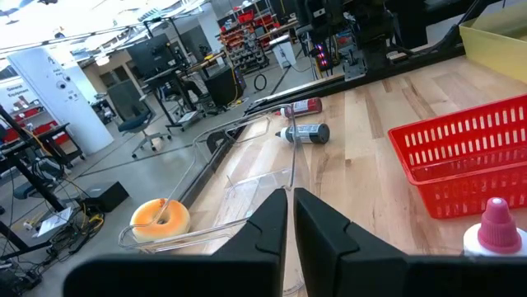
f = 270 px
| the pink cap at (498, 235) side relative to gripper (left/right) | right |
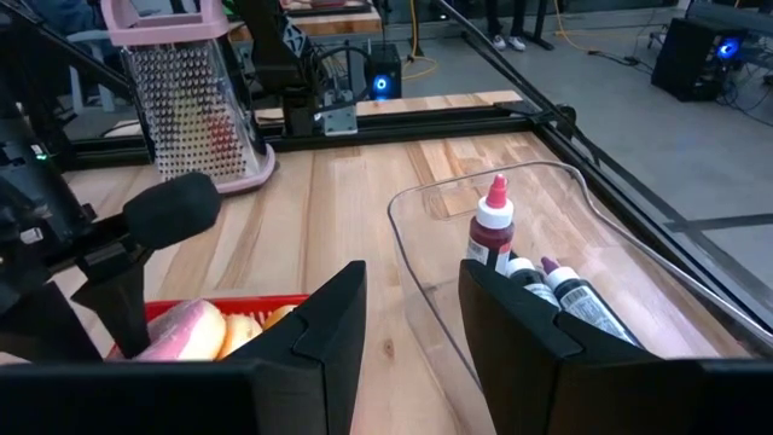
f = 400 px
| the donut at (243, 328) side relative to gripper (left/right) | left |
